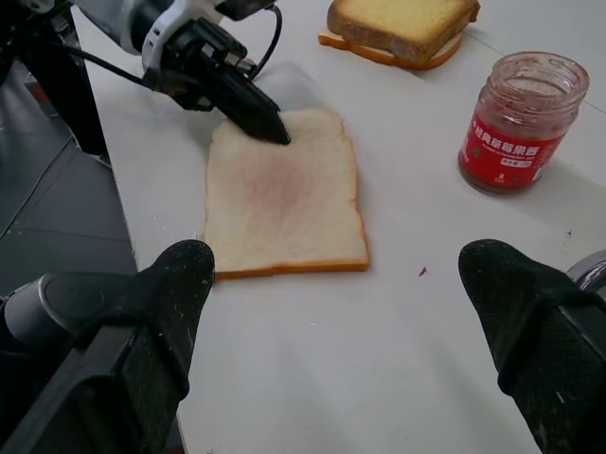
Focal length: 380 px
- In this picture, how far from the camera is the jam near (533,94)? Report lengths in cm. Reply in plain English.
- In camera coordinates, the jam near (533,94) has a depth of 21.2 cm.
- Can the hand, opened 9 cm, get around the jam near (533,94)?
- Yes
- Between the bread slice near (282,215) and the jam near (533,94), how far is it? Report lengths in cm. Reply in plain English.
- The actual distance between the jam near (533,94) and the bread slice near (282,215) is close to 16.7 cm.
